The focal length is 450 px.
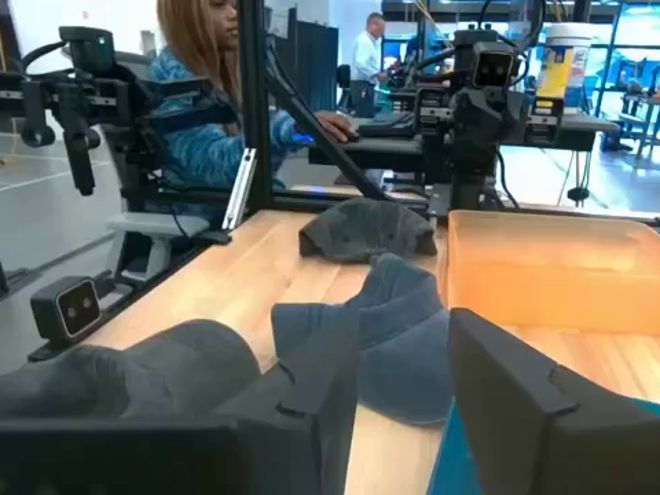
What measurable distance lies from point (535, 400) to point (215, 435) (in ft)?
0.157

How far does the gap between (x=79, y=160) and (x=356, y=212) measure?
1.344 ft

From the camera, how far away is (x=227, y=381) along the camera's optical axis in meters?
0.328

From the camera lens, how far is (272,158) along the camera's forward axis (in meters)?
0.829

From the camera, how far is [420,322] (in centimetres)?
35.2

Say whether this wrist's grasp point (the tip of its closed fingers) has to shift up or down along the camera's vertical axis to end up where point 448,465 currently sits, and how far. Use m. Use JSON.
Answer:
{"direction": "down", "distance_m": 0.104}

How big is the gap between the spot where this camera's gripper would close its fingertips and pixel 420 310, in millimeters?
254

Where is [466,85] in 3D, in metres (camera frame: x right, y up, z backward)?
(0.182, 0.214, -0.576)

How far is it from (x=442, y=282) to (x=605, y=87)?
4.756 metres

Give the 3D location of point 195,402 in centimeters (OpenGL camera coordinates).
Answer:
(-8.9, -10.3, -30.4)

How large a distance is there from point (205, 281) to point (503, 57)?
45.6 centimetres

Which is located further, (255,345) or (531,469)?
(255,345)

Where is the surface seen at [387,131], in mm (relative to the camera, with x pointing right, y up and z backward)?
(157, 315, -1200)

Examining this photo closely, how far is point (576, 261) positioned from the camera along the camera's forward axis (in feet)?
1.810

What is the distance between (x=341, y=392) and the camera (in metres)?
0.073

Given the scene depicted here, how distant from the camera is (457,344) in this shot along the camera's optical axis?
96 mm

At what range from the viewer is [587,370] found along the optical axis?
37.6cm

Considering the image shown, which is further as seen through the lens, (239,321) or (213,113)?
(213,113)

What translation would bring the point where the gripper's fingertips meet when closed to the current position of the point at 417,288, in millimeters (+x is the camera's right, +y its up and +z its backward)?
(53, -15, -258)

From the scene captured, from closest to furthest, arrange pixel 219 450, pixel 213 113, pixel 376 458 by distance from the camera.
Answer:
pixel 219 450 < pixel 376 458 < pixel 213 113

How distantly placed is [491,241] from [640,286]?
0.207 metres

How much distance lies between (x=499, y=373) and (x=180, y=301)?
468 mm

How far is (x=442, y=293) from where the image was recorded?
1.684 ft

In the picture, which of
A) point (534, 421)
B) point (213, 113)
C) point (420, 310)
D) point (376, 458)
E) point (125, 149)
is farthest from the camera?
point (213, 113)

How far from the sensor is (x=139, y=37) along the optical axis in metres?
3.319

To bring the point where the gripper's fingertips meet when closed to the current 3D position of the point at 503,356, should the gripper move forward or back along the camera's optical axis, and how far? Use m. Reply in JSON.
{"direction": "back", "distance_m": 0.032}

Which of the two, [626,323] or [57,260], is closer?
[626,323]
